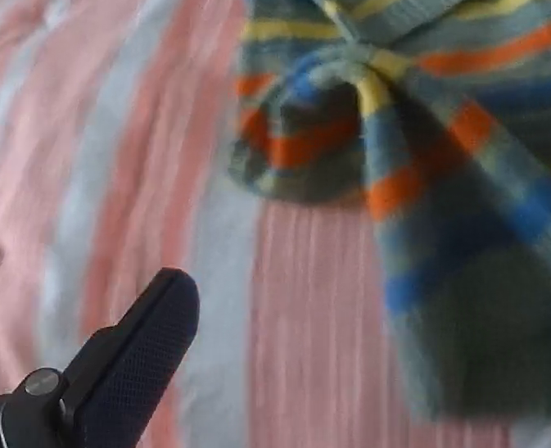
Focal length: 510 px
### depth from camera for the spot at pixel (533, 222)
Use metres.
0.12

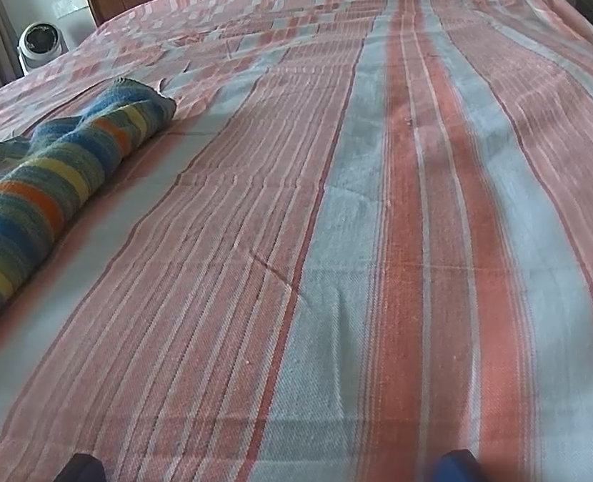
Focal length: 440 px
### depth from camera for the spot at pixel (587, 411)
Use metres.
0.11

